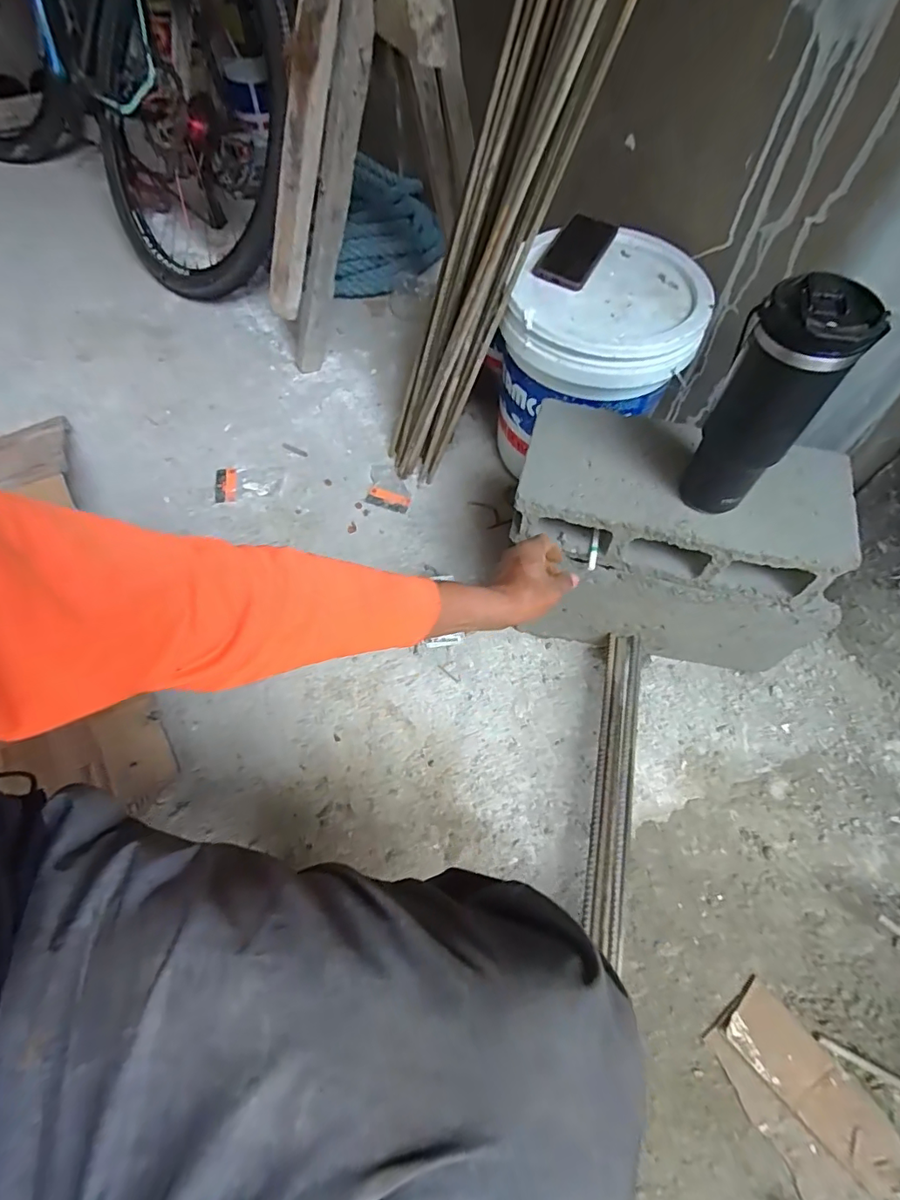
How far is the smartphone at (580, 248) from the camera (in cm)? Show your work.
Edge pixels: (596, 219), (553, 283)
True span parallel to the image plane ≈ 11.9 cm
Span in pixels = sqrt((596 - 553)^2 + (283 - 219)^2) = 77 px
Focal length ≈ 520 px
Distance = focal length * true span / span in pixels = 520 * 11.9 / 77 = 80.4 cm
